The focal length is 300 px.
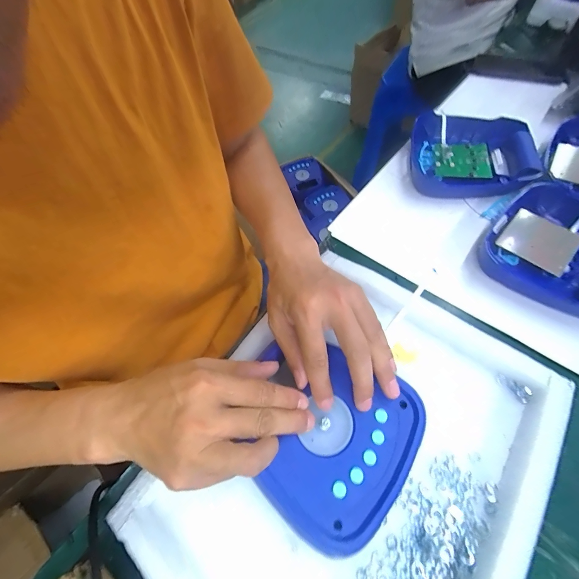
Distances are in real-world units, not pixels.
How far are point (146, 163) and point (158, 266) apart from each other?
110mm

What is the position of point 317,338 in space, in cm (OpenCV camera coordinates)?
(2.5, 4.4, 26.7)

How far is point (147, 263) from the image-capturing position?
1.051 ft

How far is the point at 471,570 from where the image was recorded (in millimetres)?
241

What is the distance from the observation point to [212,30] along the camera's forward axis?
282 mm

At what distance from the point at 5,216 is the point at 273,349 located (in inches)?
9.35

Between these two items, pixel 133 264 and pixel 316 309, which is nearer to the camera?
pixel 316 309

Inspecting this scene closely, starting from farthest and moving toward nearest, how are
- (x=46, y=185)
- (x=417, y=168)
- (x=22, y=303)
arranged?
(x=417, y=168) > (x=22, y=303) > (x=46, y=185)

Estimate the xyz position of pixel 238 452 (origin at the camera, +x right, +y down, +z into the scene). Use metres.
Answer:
(-0.037, 0.118, 0.217)

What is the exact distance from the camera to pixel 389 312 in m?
0.353

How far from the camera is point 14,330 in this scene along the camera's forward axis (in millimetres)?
254

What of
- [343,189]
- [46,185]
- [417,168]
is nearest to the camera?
[46,185]

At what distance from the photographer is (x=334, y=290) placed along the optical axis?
0.912 feet

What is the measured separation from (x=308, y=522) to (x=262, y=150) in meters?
0.437

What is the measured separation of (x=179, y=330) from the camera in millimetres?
432

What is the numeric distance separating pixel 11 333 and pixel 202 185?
0.225 m

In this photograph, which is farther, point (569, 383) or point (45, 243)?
point (569, 383)

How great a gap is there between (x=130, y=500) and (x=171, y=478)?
89 mm

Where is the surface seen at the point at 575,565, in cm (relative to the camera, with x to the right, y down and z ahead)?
(24.5, 23.6, 25.6)

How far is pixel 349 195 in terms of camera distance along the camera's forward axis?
103.9cm

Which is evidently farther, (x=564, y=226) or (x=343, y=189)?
(x=343, y=189)

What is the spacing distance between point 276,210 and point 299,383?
0.215 m

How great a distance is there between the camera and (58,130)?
20.4 centimetres
